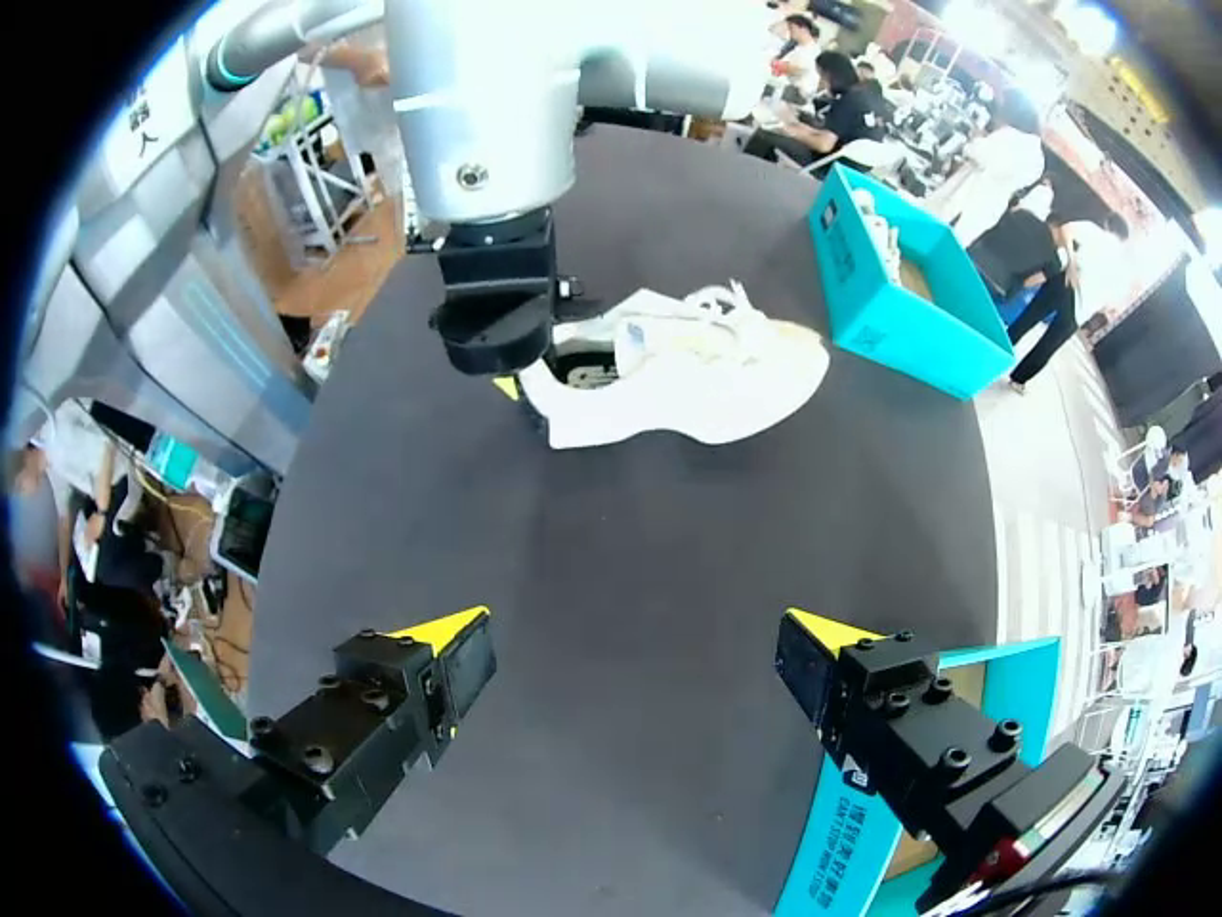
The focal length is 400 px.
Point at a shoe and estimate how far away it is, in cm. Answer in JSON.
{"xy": [707, 373], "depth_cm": 31.5}
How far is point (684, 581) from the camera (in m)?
0.366
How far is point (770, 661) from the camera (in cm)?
34.7
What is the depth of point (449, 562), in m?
0.340
